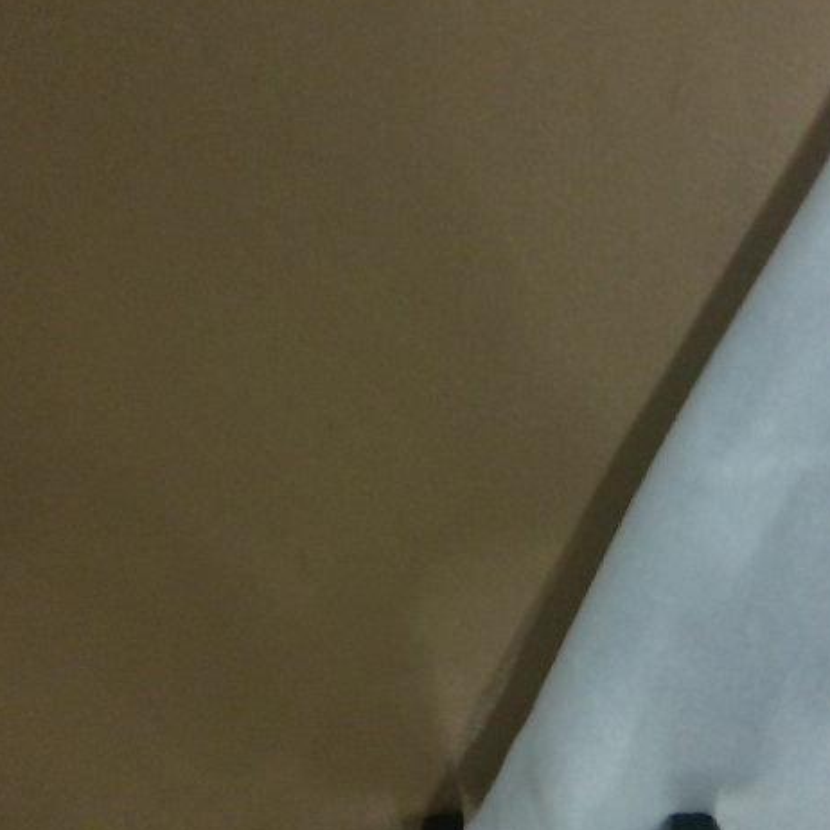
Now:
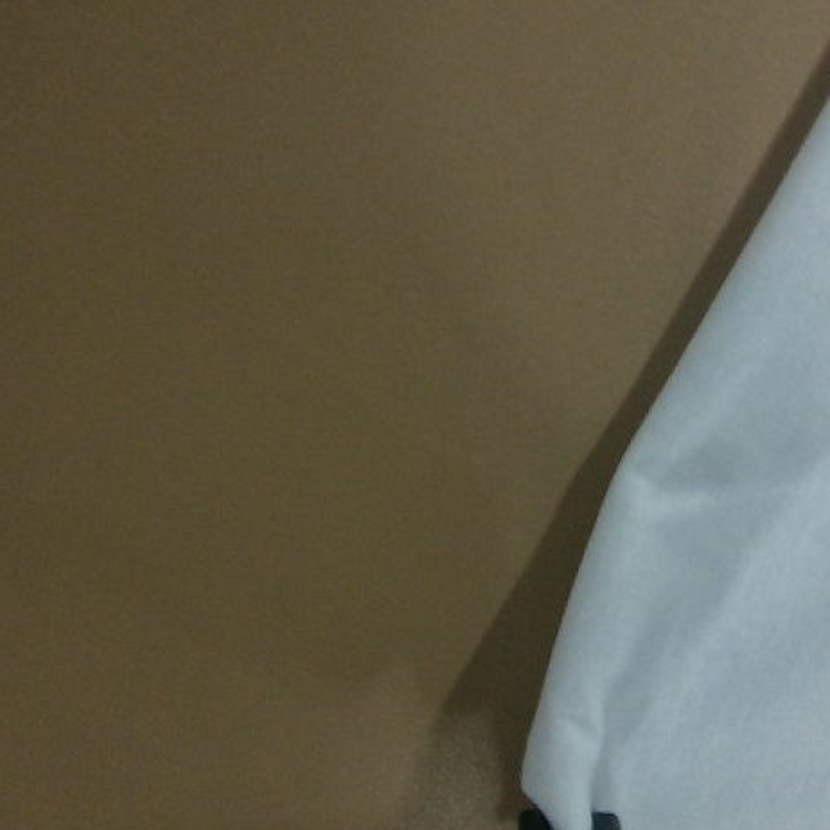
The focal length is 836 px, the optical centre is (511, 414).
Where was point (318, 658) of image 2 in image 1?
[346, 631]
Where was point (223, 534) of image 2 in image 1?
[240, 493]
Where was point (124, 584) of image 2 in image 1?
[130, 548]
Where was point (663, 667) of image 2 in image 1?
[726, 642]
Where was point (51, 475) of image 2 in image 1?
[46, 424]
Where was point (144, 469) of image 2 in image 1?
[151, 419]
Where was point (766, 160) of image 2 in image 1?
out of view
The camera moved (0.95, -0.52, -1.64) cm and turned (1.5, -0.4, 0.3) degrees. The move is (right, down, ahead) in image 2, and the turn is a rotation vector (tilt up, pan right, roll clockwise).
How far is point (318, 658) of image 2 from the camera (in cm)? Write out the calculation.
Same point in image 1: (346, 631)
Lens distortion: small
With the camera's turn undone = (346, 631) rotated by (-1.5, 0.4, -0.3) degrees = (352, 655)
Shift in x = 352 - 318 = 34 px
Pixels from centre = 352 - 511 = -159 px
Depth = (focal length * move right - pixels from centre * move ahead) / shift = (836 * 0.95 - (-159) * (-1.64)) / 34 = (794.2 - 260.76) / 34 = 533.44 / 34 = 15.7 cm
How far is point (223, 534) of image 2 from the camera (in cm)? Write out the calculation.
Same point in image 1: (240, 493)
Lens distortion: small
With the camera's turn undone = (240, 493) rotated by (-1.5, 0.4, -0.3) degrees = (246, 516)
Shift in x = 246 - 223 = 23 px
Pixels from centre = 246 - 511 = -265 px
Depth = (focal length * move right - pixels from centre * move ahead) / shift = (836 * 0.95 - (-265) * (-1.64)) / 23 = (794.2 - 434.6) / 23 = 359.6 / 23 = 15.6 cm
